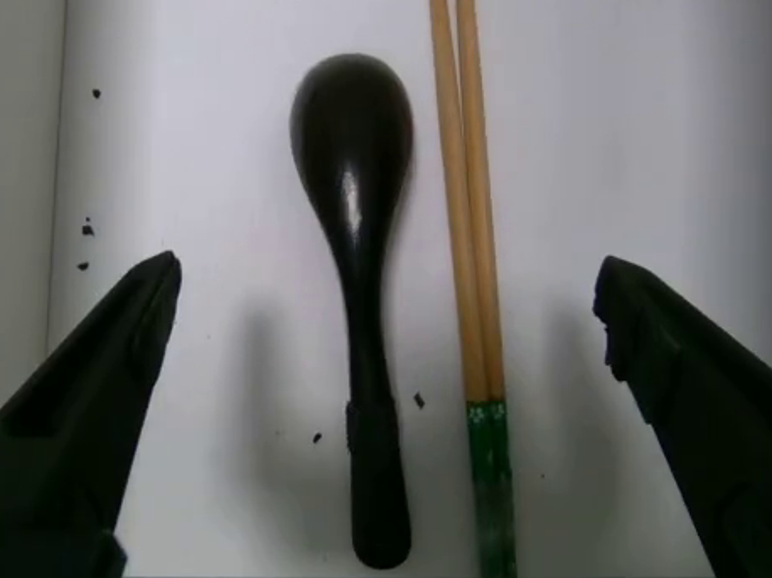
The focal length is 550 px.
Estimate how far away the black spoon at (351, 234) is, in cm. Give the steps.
Physical size ~ 15.2 cm
Edges: (351, 54), (351, 528)
Size in pixels = 528 - 54 = 474 px
Distance from the camera = focal length * physical size / size in pixels = 550 * 15.2 / 474 = 17.6 cm
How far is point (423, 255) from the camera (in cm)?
18.5
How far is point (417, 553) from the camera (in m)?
0.182
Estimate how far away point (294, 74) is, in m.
0.188
